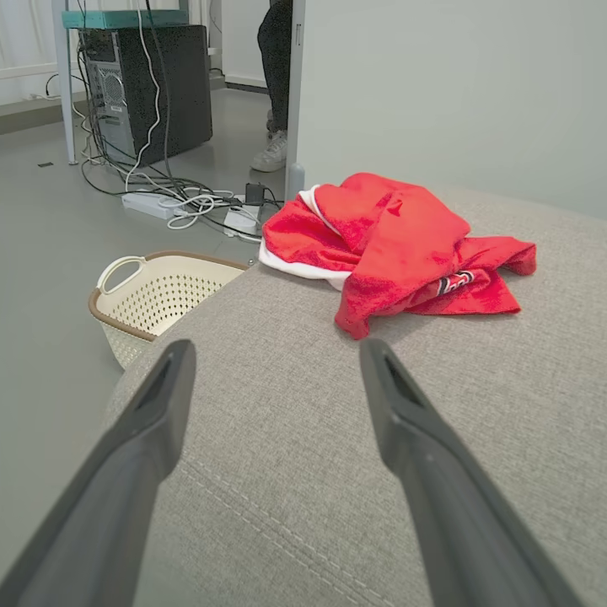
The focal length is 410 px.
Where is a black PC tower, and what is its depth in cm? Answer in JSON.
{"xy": [116, 64], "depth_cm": 135.8}
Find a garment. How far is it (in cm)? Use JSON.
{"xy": [386, 272], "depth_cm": 24.3}
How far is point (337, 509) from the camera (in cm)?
19.4
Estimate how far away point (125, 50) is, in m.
1.35
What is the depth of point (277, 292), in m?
0.32
